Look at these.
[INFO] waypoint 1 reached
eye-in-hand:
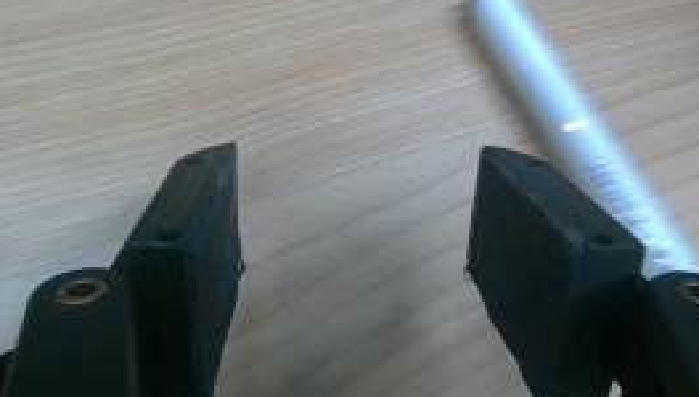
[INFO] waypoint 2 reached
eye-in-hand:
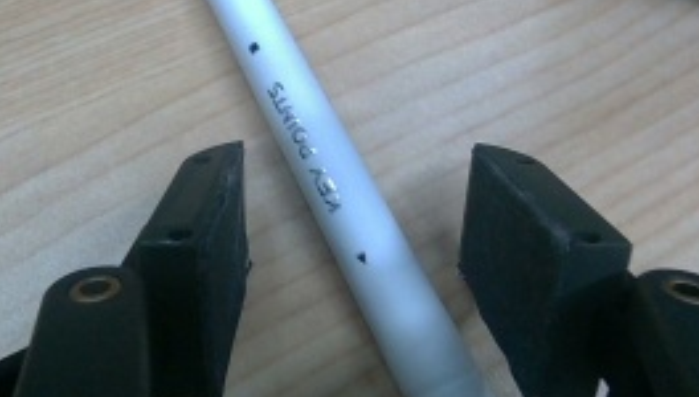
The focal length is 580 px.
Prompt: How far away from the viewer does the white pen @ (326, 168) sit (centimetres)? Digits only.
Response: 10.4

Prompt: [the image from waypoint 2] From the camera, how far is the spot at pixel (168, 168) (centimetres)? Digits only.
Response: 11.4

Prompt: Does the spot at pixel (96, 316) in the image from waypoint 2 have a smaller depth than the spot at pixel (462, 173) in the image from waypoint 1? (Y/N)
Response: Y

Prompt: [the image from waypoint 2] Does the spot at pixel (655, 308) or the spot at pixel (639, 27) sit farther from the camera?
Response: spot at pixel (639, 27)

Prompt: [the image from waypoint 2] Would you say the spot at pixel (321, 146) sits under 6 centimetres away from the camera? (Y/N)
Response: N

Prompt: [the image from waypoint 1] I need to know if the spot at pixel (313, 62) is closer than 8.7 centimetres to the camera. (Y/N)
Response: N

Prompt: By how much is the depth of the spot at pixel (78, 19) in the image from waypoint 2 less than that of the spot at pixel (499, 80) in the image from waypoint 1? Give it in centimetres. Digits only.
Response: 2.8

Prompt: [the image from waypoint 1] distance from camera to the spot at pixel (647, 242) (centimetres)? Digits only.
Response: 12.1

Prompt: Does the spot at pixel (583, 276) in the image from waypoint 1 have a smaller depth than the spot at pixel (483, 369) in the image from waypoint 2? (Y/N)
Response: Y

